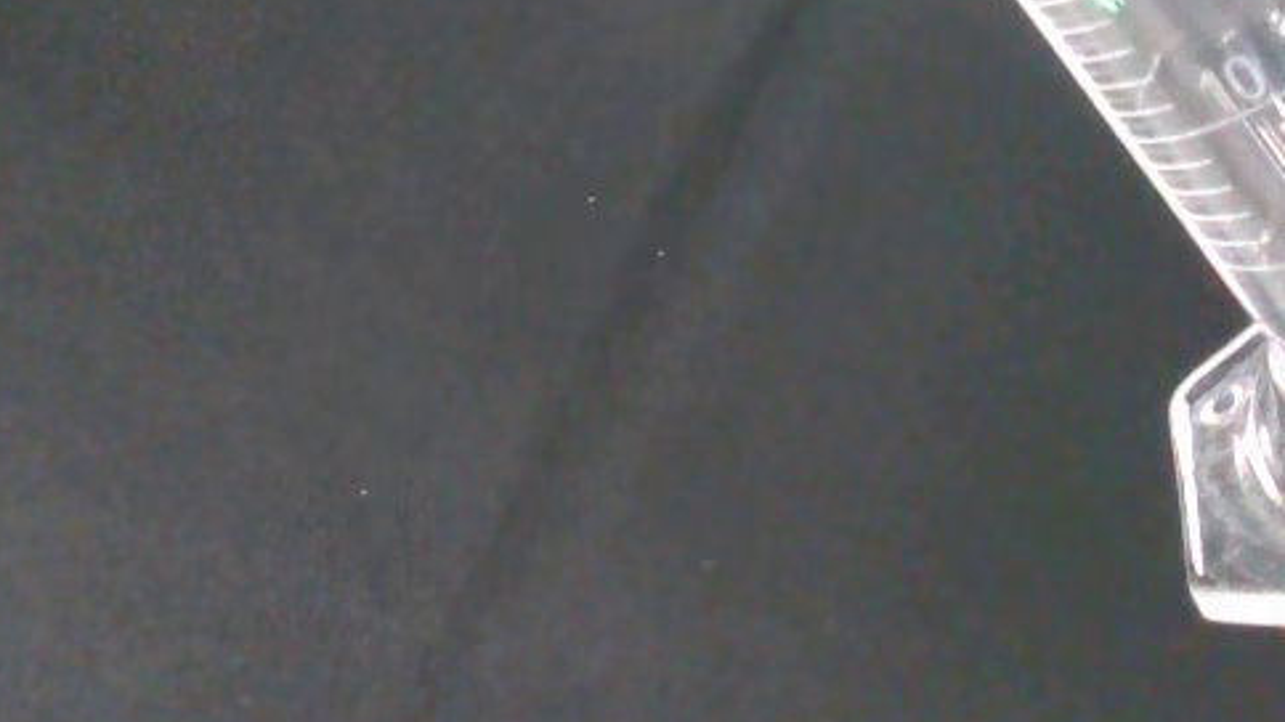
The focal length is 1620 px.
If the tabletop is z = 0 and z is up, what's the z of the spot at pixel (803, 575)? It's 0.000 m up.
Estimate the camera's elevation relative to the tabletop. It's 0.277 m up.
